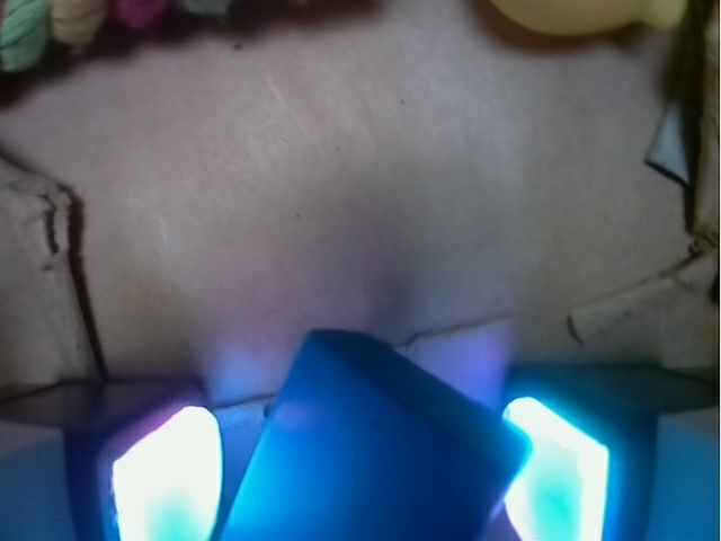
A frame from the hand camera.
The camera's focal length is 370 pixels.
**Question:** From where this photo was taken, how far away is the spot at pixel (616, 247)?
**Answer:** 8.5 cm

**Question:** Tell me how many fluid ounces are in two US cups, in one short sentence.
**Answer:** Two US cups hold 16 fluid ounces.

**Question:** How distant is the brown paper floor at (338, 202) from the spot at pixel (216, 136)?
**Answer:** 3.1 cm

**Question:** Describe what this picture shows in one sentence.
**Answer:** A blue block sits between two brightly lit gripper fingers above a worn, brownish cardboard-like surface, with a multicoloured braided item and a rounded yellow object at the top edge.

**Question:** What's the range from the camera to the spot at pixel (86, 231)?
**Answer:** 8.4 cm

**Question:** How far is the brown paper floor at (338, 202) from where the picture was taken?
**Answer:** 8.4 cm

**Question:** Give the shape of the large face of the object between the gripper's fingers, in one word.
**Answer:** Rectangular

